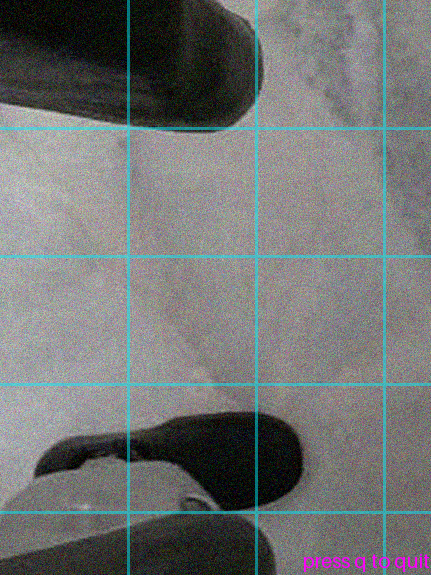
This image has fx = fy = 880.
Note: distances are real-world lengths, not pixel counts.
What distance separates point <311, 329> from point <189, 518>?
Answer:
roughly 54.1 centimetres
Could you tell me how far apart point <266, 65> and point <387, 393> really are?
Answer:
roughly 26.3 centimetres
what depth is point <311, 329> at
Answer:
roughly 63.9 centimetres
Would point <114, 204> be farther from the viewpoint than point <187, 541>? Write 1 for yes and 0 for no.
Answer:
1
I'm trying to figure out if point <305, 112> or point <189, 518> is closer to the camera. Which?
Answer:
point <189, 518>
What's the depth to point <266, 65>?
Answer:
roughly 66.0 centimetres
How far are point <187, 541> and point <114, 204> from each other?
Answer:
roughly 58.4 centimetres
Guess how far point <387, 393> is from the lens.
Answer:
roughly 62.8 centimetres
